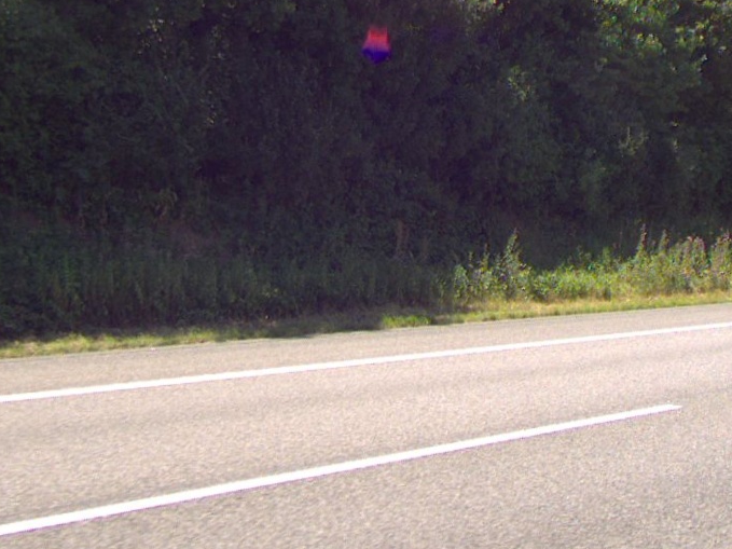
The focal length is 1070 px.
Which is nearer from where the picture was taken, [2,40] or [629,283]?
[2,40]

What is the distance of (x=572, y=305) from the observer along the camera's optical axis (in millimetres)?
19572

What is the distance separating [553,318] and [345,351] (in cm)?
569

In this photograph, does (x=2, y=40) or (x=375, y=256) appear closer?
(x=2, y=40)

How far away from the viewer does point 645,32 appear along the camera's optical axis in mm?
28200

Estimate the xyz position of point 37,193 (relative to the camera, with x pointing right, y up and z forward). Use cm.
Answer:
(-558, 133, 1800)

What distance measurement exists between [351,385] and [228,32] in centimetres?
1396

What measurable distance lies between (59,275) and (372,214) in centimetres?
831

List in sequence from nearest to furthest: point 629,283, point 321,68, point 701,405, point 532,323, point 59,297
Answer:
point 701,405 → point 59,297 → point 532,323 → point 321,68 → point 629,283

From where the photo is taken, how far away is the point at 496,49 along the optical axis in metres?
26.3

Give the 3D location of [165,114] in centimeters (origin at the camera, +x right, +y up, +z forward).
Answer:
(-343, 262, 1808)

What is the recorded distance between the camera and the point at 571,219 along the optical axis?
2731 cm

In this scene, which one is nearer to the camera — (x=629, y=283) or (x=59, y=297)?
(x=59, y=297)

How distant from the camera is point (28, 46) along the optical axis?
1708 cm

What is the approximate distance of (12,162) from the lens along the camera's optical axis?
18716 mm

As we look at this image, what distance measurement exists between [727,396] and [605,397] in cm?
109

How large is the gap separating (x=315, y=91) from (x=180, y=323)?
6251 millimetres

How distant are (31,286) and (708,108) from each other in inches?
954

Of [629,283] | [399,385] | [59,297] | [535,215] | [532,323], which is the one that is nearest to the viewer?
[399,385]

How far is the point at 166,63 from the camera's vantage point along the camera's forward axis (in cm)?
1933

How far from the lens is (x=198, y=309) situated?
16290mm

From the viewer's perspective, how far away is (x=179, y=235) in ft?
62.6

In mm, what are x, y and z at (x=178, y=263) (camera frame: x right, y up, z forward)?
(-2874, 172, 16358)
